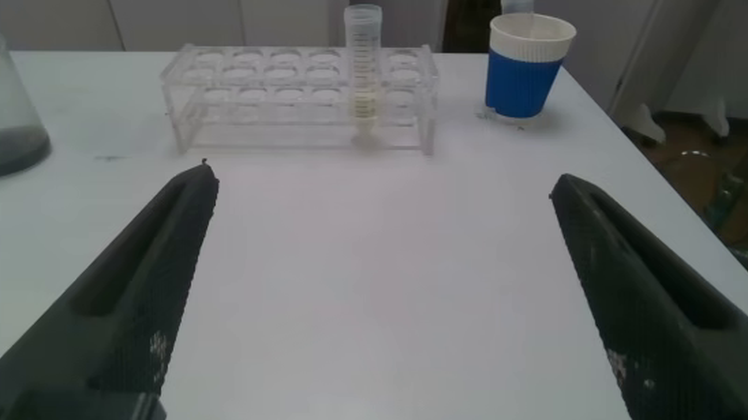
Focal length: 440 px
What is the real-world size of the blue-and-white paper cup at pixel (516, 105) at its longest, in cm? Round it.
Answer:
11 cm end to end.
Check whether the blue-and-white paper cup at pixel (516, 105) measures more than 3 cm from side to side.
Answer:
Yes.
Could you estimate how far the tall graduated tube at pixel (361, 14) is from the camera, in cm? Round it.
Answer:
Approximately 36 cm.
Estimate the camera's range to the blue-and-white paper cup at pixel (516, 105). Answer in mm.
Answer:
Estimated at 442 mm.
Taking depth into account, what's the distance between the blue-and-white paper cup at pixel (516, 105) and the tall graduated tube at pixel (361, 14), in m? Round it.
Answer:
Best guess: 0.19 m.
